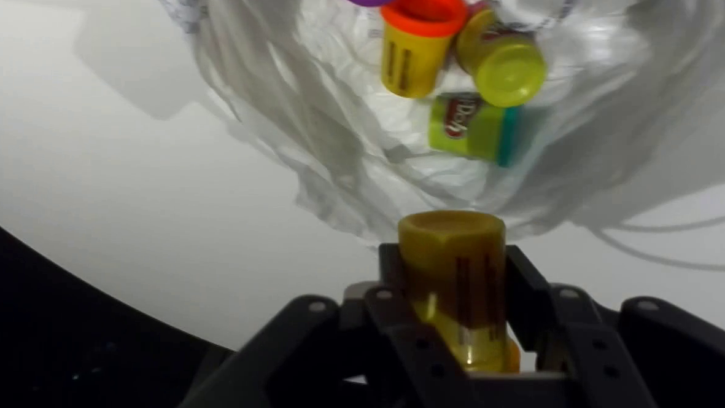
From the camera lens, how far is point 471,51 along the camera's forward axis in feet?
0.871

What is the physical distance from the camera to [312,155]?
0.286 m

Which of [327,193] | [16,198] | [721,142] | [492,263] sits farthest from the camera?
[16,198]

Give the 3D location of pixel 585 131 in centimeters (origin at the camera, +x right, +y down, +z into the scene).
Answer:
(15.4, -5.0, 31.1)

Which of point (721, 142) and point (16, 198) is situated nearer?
point (721, 142)

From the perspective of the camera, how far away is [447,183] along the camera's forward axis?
34.0 centimetres

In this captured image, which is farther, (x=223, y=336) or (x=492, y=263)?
(x=223, y=336)

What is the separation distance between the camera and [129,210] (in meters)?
0.488

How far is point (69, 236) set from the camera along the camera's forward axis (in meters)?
0.537

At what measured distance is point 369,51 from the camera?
307 mm

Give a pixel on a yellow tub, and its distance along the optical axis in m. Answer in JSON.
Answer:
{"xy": [455, 295], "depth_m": 0.141}

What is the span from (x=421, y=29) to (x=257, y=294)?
0.400 meters

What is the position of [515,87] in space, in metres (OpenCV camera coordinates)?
(0.086, -0.066, 0.255)

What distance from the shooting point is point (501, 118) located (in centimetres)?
29.3

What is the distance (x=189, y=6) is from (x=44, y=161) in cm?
34.3

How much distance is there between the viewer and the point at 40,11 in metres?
0.348

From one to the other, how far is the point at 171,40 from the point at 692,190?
1.380ft

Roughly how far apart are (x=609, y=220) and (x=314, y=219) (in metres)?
0.270
